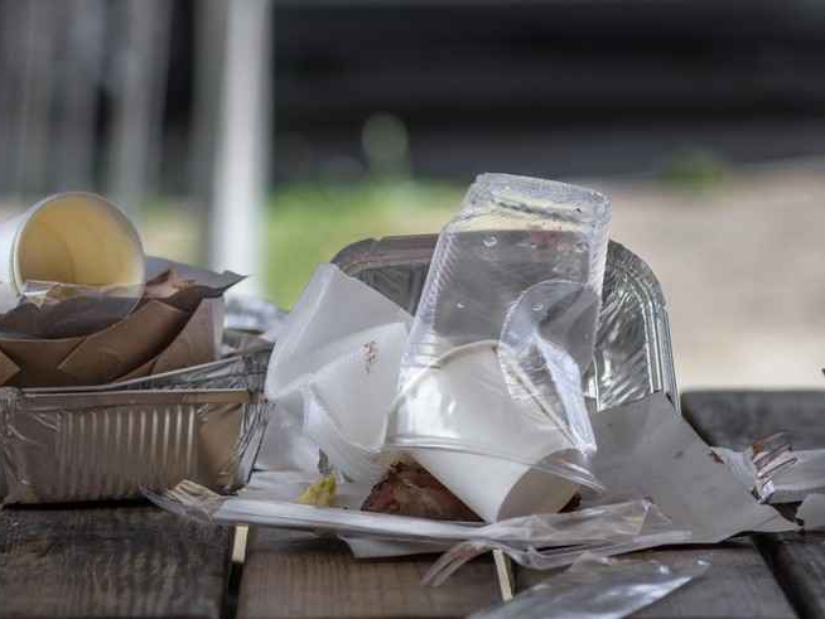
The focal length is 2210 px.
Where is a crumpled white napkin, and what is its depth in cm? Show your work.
Position in the image: (337, 372)
Endpoints: (337, 468), (342, 274)
Size in the image = sqrt((342 - 337)^2 + (468 - 274)^2) = 194 px
Physical size: about 9.2 cm
Distance from the camera = focal length * physical size / size in the image = 2210 * 9.2 / 194 = 104.8 cm
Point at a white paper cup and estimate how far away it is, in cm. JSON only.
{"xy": [53, 252], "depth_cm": 119.0}
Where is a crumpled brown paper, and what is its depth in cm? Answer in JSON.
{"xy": [61, 357], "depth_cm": 108.6}
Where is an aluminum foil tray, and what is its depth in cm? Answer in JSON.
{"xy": [77, 430], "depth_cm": 108.4}
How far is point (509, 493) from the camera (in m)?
0.99
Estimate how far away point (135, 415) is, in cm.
108.5
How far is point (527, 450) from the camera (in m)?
0.98
